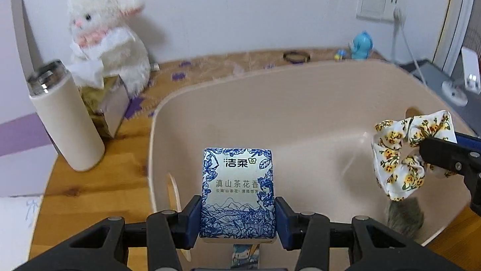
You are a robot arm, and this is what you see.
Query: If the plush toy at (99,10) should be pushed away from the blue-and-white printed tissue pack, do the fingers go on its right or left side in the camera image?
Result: right
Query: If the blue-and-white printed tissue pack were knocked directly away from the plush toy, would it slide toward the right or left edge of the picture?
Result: right
